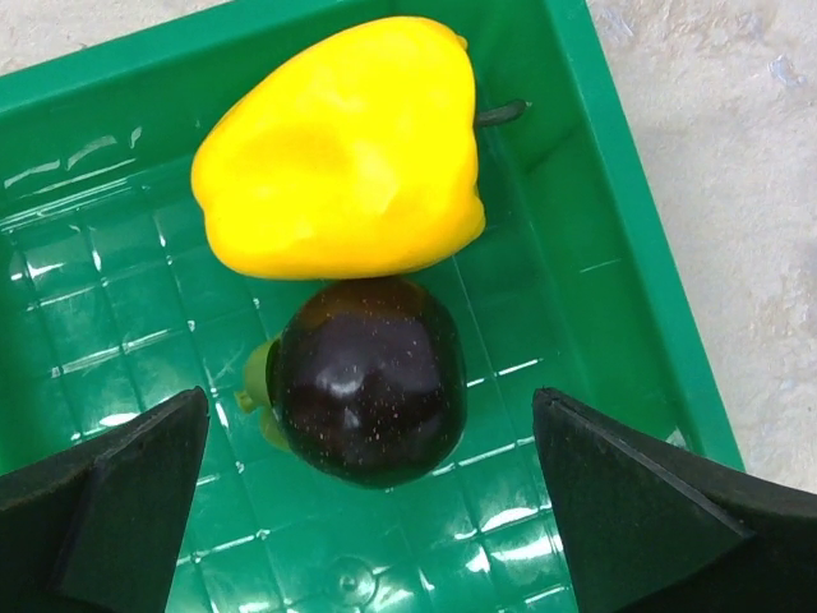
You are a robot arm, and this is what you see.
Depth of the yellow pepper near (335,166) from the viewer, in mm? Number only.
148
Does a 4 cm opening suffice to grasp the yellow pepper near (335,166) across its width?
no
